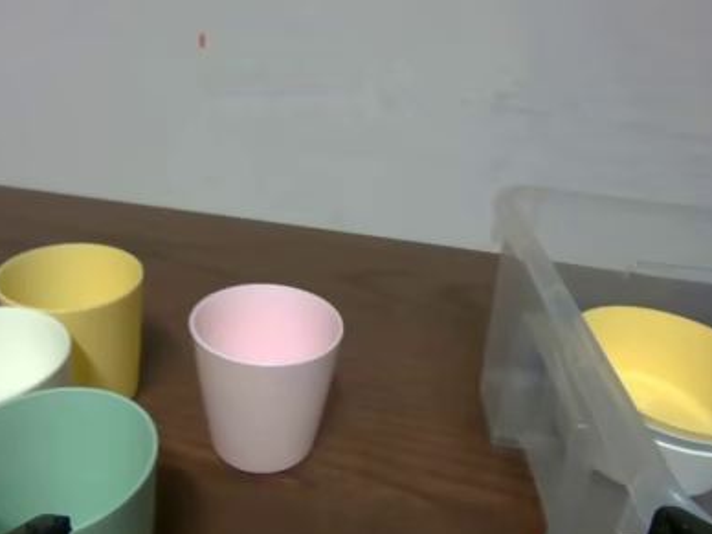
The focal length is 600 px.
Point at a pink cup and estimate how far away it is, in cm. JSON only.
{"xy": [263, 327], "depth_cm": 34.2}
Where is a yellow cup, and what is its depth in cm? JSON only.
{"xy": [76, 281], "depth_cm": 36.1}
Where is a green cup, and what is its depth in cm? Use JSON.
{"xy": [55, 456], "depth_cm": 25.6}
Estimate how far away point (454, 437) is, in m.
0.37
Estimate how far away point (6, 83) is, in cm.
59.1
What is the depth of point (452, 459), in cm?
35.6
